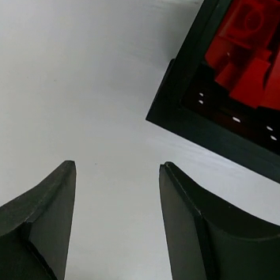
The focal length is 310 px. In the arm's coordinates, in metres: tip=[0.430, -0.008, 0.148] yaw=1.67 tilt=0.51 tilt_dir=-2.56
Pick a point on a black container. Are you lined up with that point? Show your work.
Black container: pixel (236, 145)
Where the gripper would land: (161, 77)
Error right in the image ≈ 0.057 m
Error up in the image ≈ 0.000 m
Image right, in the arm's axes = (cos(yaw), sin(yaw)) = (cos(1.67), sin(1.67)) = (-0.099, 0.995)
Image up, in the arm's axes = (-sin(yaw), cos(yaw)) = (-0.995, -0.099)
Move = error right × image right + error up × image up = 0.057 × (-0.099, 0.995) + 0.000 × (-0.995, -0.099) = (-0.006, 0.057) m
Target = tip + move = (0.430, -0.008) + (-0.006, 0.057) = (0.424, 0.049) m
Length of the move = √((-0.006)² + 0.057²) = 0.057 m
Lined up (within 0.02 m)? 0.057 ≥ 0.02, so no
